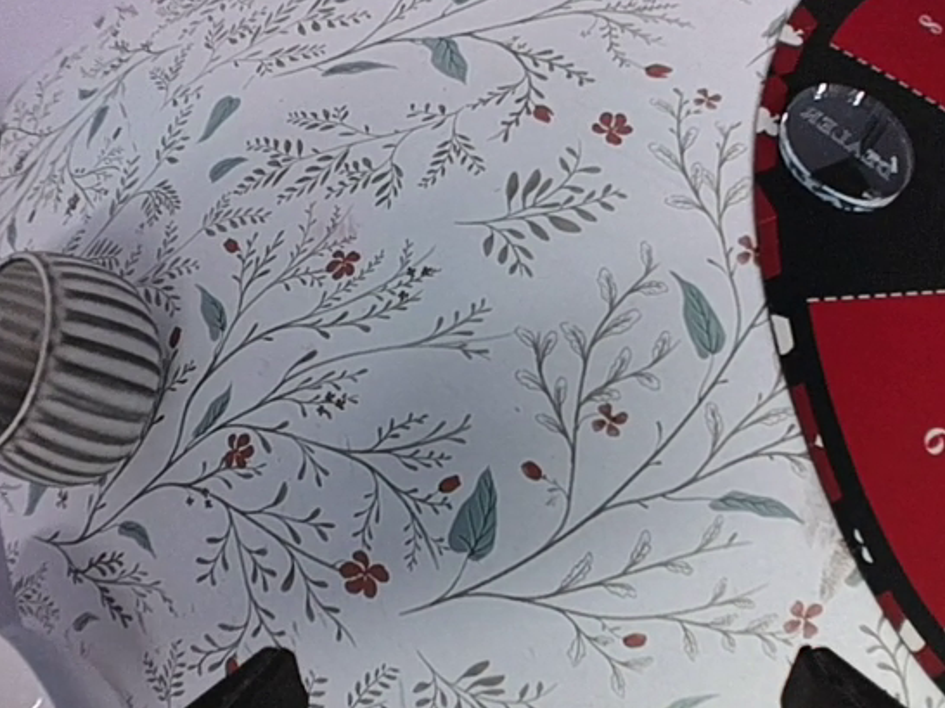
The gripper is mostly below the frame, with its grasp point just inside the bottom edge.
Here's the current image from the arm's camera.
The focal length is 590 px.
Q1. how far do the fingers have to go forward to get to the striped cup
No need to be exact. Reply in plain English.
A1. 10 cm from the fingertips.

Q2. Along the gripper's own up/down axis, how far is the striped cup from the gripper's pointing line? No need to be exact. Reply in plain English.
A2. About 3 cm up.

Q3. how much left or right till im lined up with the striped cup
No need to be exact. Reply in plain English.
A3. About 17 cm to the left.

